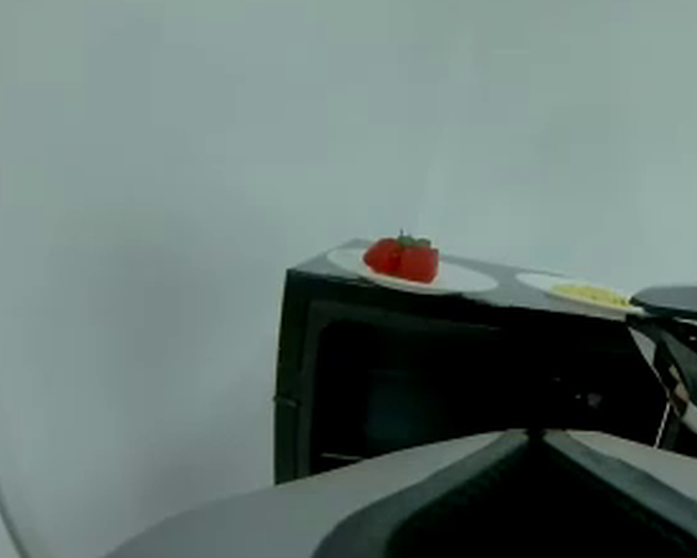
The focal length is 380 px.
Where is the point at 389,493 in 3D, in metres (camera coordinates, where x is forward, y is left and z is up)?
(0.084, -0.006, -0.048)

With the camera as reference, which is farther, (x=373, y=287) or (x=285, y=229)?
(x=285, y=229)

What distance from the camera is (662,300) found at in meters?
0.208

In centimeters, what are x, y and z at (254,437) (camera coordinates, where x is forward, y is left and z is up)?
(84.7, 21.0, -32.6)

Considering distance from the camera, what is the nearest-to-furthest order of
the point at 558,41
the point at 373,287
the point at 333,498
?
the point at 333,498 → the point at 373,287 → the point at 558,41

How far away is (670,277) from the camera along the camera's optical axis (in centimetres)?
70.0

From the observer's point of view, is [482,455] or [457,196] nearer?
[482,455]

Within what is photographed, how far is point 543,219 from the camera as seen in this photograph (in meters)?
0.869

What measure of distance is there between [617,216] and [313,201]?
722 millimetres

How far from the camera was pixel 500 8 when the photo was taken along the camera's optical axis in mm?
871

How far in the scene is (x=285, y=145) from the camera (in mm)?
760

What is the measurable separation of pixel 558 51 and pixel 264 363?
1035 mm

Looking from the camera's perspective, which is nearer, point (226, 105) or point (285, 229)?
point (226, 105)

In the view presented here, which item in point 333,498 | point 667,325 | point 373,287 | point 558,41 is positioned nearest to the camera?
point 333,498

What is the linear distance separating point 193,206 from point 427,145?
629mm

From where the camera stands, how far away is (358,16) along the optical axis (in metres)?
0.780

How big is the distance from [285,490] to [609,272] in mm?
949

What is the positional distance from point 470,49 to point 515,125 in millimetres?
267

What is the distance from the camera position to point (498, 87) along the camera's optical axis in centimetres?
89.9

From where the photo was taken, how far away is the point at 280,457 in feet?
1.174

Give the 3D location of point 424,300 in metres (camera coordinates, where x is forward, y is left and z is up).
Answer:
(0.319, -0.061, -0.018)

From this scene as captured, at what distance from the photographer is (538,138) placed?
0.855 m

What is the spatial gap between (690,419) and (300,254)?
2.538 feet
